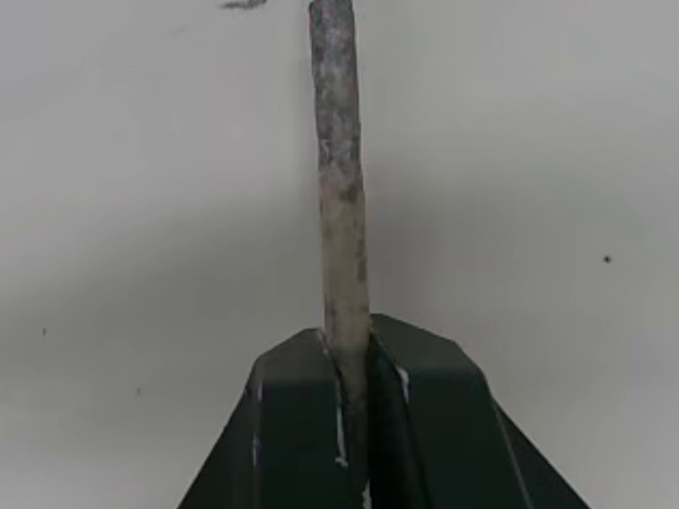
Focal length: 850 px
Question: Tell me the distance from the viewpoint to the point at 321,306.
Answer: Roughly 10.5 centimeters

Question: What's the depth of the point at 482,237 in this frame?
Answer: Roughly 11.0 centimeters

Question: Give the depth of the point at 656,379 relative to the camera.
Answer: Roughly 11.2 centimeters

